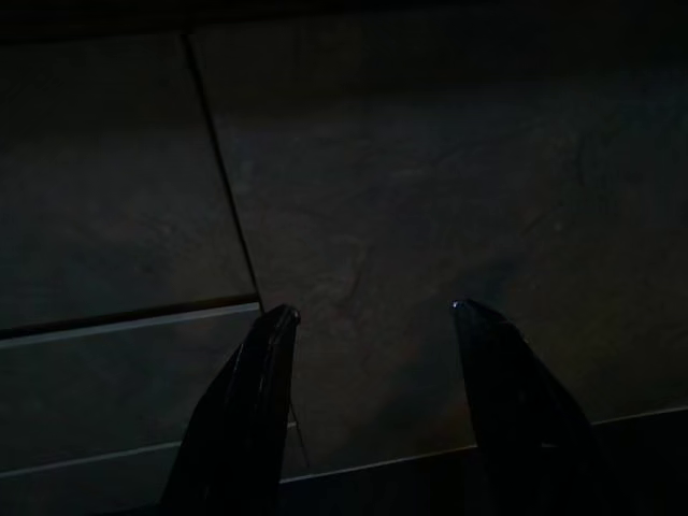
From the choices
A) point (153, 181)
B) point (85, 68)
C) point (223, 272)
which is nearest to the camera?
point (85, 68)

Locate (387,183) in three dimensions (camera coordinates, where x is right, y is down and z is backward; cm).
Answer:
(2.3, -4.1, -24.7)

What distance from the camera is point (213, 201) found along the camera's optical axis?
245 mm

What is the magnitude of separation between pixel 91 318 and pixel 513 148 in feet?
0.948

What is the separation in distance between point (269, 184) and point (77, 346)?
0.195 metres

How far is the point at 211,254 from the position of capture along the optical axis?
0.272 m

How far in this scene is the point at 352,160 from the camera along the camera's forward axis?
0.234 metres

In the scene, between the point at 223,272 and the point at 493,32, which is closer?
the point at 493,32

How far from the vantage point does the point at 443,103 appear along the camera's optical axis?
21.7 cm

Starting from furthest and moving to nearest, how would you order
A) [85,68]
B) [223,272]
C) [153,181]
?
1. [223,272]
2. [153,181]
3. [85,68]

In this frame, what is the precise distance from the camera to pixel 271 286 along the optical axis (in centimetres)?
29.6

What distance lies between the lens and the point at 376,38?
19.1 cm

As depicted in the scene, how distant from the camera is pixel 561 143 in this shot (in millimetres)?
244

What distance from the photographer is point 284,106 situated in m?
0.209

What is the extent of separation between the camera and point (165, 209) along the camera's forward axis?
24.2 cm

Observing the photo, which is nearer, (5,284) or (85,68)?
(85,68)

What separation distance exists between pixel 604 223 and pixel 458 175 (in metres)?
0.124

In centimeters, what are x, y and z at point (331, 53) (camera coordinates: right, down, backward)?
(-0.7, -9.0, -19.4)

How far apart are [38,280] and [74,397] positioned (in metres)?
0.134

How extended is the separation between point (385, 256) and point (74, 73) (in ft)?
0.631

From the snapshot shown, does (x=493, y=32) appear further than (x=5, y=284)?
No

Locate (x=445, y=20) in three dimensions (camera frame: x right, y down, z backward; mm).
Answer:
(43, -103, -190)

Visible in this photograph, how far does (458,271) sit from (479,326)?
8.58 inches
